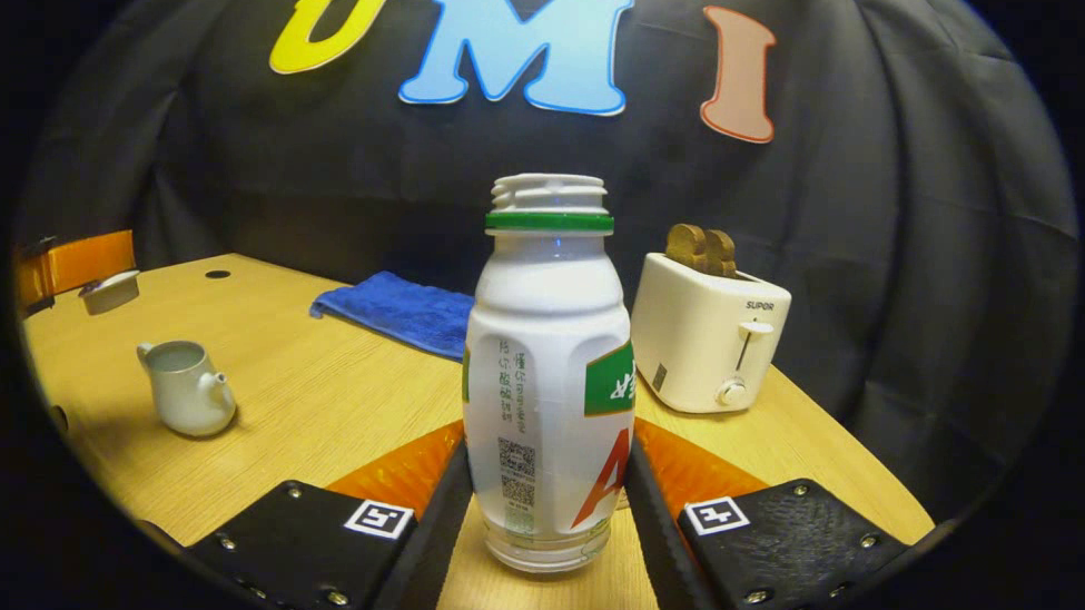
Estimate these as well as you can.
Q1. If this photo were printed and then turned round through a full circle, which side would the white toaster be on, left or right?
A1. right

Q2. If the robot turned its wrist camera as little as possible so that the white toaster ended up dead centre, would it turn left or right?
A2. right

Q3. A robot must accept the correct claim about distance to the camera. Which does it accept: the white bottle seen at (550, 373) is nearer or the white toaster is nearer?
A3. the white bottle is nearer

